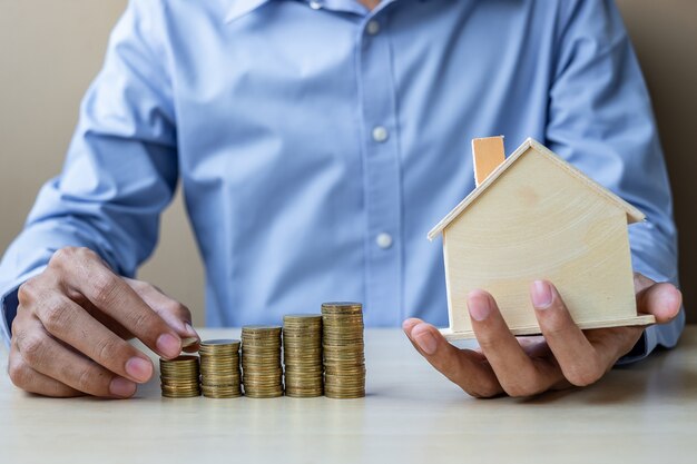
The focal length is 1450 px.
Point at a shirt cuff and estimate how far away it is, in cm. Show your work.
Position in the image: (655, 339)
Endpoints: (618, 365), (684, 319)
Size in the image = √((684 - 618)² + (365 - 319)²) = 80 px
Physical size ≈ 5.3 cm
Distance = focal length · physical size / size in the image = 1450 · 5.3 / 80 = 96.1 cm
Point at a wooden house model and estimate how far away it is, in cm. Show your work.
Position in the image: (538, 242)
Endpoints: (458, 206), (654, 319)
Size in the image = √((654 - 458)² + (319 - 206)²) = 226 px
Physical size ≈ 12.2 cm
Distance = focal length · physical size / size in the image = 1450 · 12.2 / 226 = 78.3 cm
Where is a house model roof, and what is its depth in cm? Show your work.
Position in the image: (557, 163)
Endpoints: (430, 232), (637, 209)
Size in the image = √((637 - 430)² + (232 - 209)²) = 208 px
Physical size ≈ 11.2 cm
Distance = focal length · physical size / size in the image = 1450 · 11.2 / 208 = 78.1 cm
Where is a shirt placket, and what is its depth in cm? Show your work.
Position in the image: (381, 174)
Endpoints: (374, 13), (385, 323)
Size in the image = √((385 - 374)² + (323 - 13)²) = 310 px
Physical size ≈ 25.5 cm
Distance = focal length · physical size / size in the image = 1450 · 25.5 / 310 = 119.3 cm
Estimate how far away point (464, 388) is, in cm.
82.0
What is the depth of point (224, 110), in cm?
120.2
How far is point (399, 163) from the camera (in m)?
1.190
